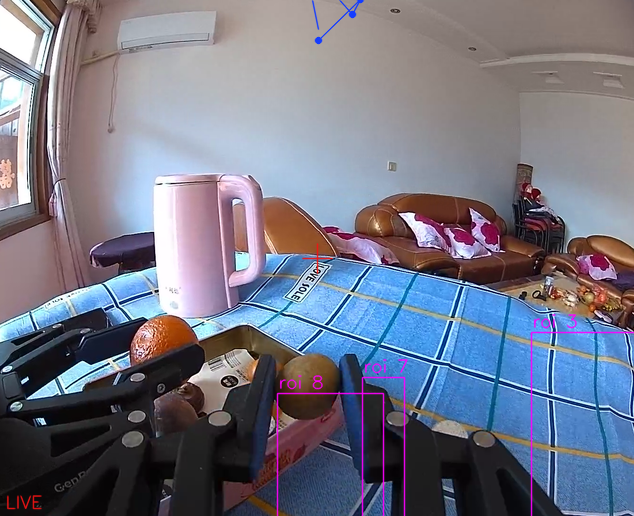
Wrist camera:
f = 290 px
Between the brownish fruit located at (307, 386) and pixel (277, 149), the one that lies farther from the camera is pixel (277, 149).
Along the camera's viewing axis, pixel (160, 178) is 38 centimetres out.
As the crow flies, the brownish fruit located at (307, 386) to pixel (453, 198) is 320 centimetres.
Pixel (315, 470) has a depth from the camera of 18 centimetres.
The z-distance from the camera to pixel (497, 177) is 333 centimetres.
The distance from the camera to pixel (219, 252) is 42 centimetres.
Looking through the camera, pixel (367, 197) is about 270 centimetres away.
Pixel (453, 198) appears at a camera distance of 286 centimetres.
